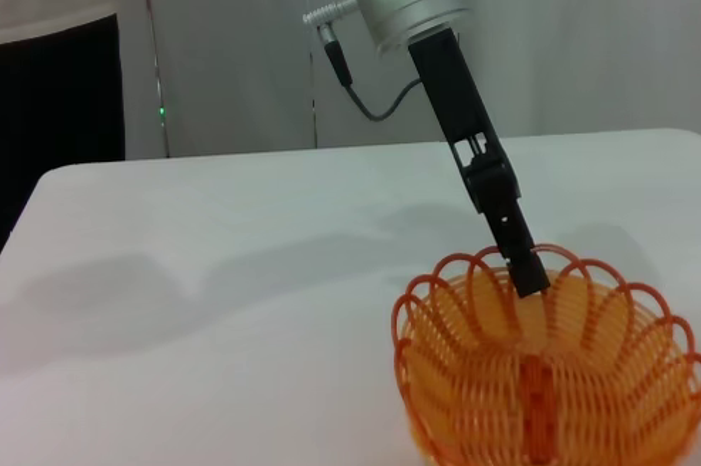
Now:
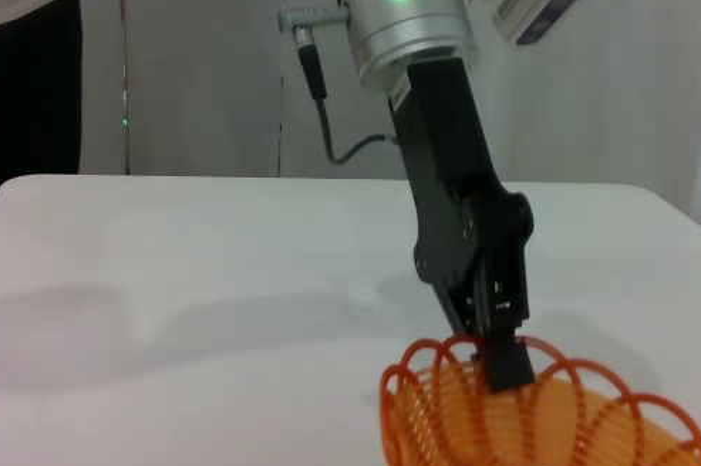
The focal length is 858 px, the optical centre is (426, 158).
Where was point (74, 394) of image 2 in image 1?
[127, 370]
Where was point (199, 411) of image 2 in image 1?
[252, 378]
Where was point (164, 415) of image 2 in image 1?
[217, 385]
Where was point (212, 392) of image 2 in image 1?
[263, 360]
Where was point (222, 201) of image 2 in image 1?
[259, 174]
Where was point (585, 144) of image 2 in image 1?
[622, 91]
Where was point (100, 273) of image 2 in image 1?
[144, 253]
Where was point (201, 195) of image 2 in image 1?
[238, 170]
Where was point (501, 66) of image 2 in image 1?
[530, 21]
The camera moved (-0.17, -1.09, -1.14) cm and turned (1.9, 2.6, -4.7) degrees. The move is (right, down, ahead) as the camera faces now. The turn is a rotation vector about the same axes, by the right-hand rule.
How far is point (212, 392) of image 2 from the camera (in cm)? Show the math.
In image 1: (263, 360)
Lens distortion: small
Without the rotation = (263, 360) rotated by (-1.9, -2.6, 4.7) degrees = (203, 377)
Shift in y = 377 - 392 = -15 px
Pixels from centre = 377 - 158 = 219 px
Depth = (focal length · move down - pixels from centre · move ahead) / shift = (858 · (-1.09) - 219 · (-1.14)) / (-15) = (-935.22 - (-249.66)) / (-15) = -685.56 / (-15) = 45.7 cm
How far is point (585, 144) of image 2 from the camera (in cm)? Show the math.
In image 1: (622, 91)
Lens distortion: small
Without the rotation = (622, 91) rotated by (-1.9, -2.6, 4.7) degrees = (585, 135)
Shift in y = 135 - 144 = -9 px, too small to triangulate
Depth by eye ≈ 116.0 cm
